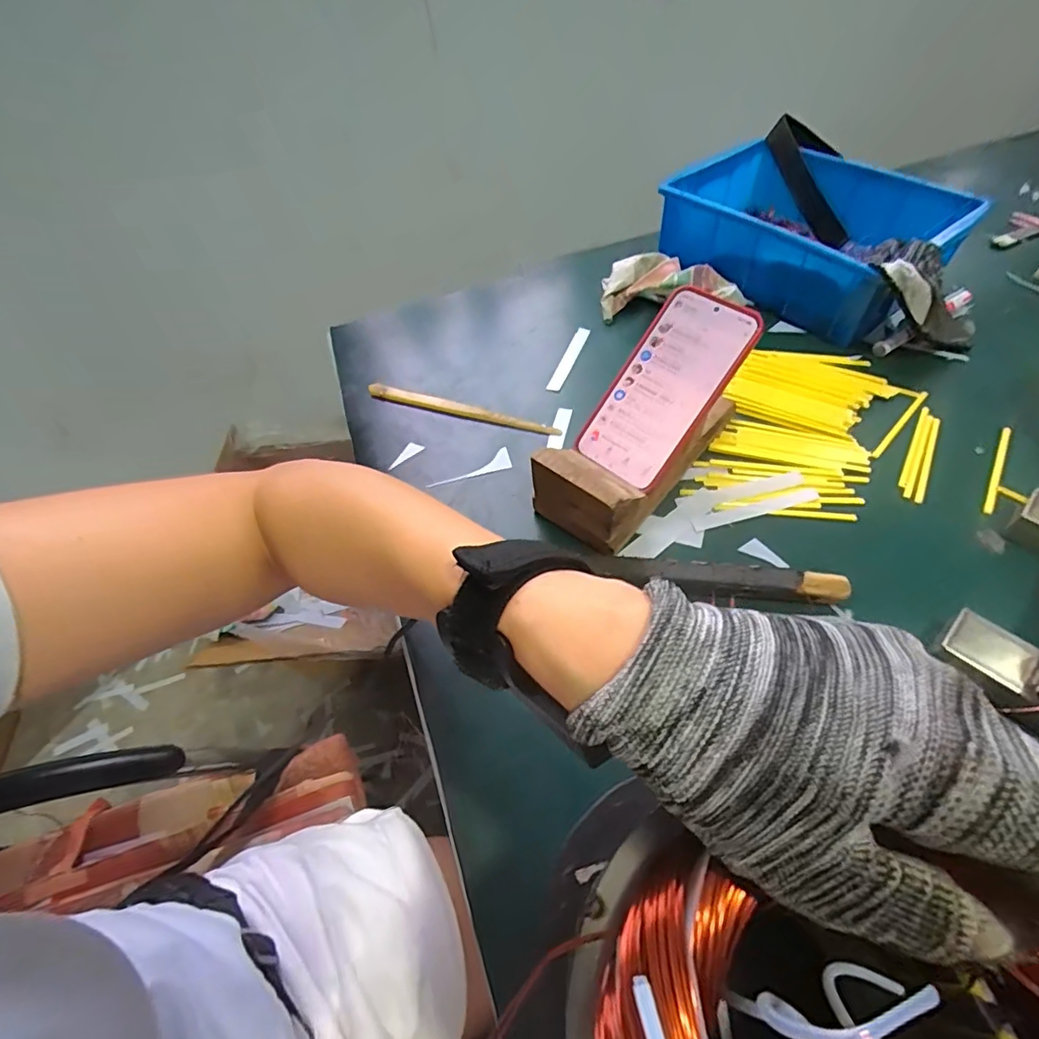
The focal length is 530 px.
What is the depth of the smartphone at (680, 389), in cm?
43.7
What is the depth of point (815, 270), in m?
0.583
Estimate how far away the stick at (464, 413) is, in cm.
53.8
